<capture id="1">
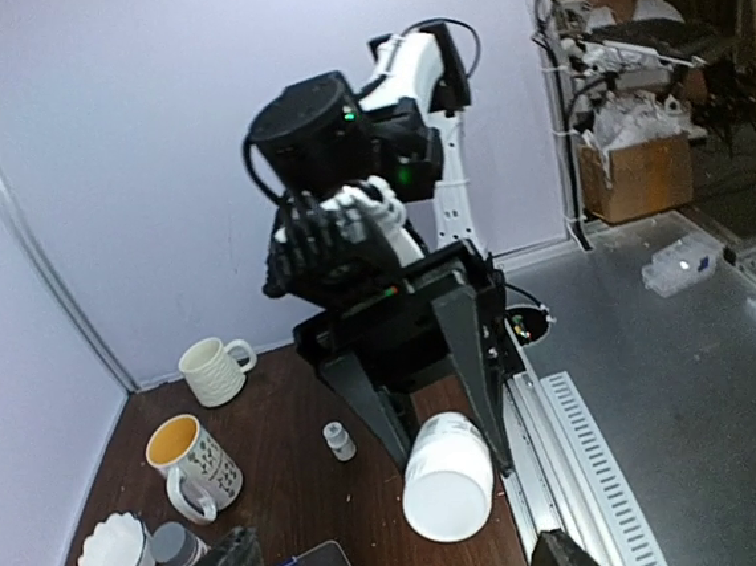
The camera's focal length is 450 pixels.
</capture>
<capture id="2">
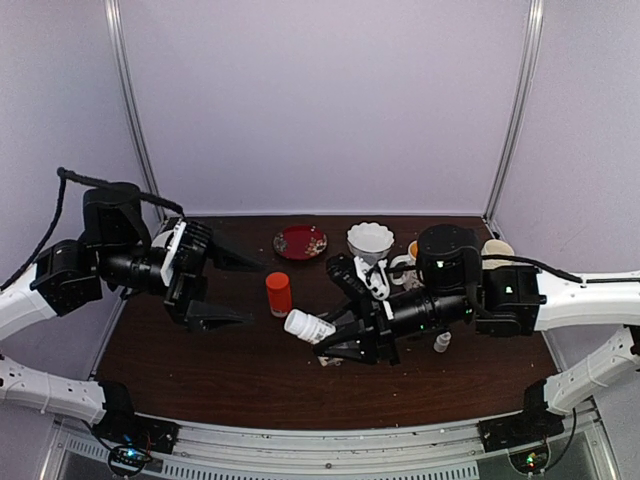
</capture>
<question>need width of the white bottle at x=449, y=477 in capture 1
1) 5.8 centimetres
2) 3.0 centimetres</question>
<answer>2</answer>
